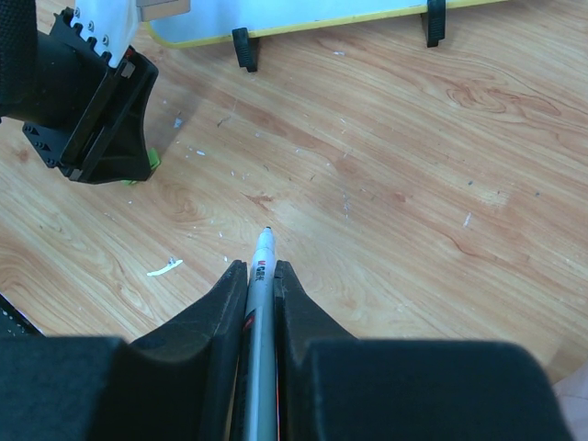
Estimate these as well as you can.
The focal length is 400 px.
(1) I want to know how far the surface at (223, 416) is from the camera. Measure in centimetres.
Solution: 8.2 centimetres.
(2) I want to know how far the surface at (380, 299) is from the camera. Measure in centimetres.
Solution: 29.3 centimetres.
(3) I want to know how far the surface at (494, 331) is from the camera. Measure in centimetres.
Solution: 27.5 centimetres.
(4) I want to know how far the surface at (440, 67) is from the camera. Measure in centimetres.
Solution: 32.9 centimetres.
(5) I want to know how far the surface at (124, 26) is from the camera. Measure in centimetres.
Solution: 22.9 centimetres.
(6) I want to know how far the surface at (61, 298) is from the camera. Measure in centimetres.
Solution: 34.4 centimetres.
